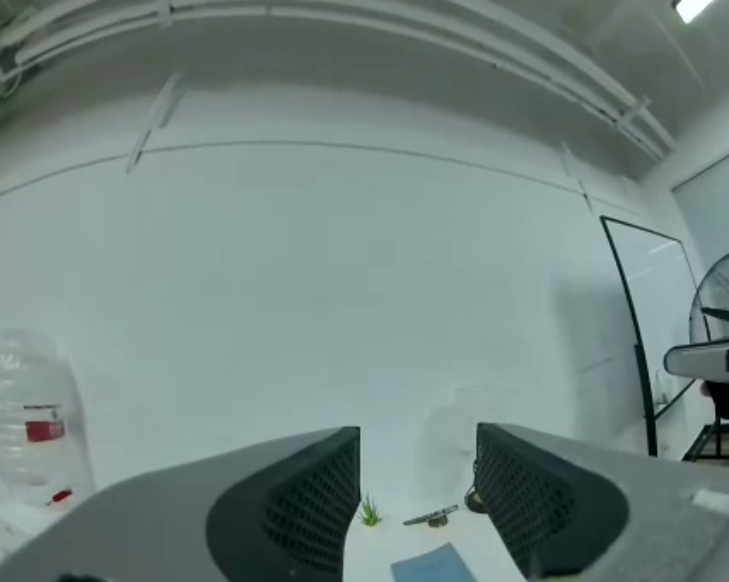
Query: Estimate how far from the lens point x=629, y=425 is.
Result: 0.833 m
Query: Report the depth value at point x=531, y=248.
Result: 1.063 m
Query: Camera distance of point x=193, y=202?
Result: 0.898 m
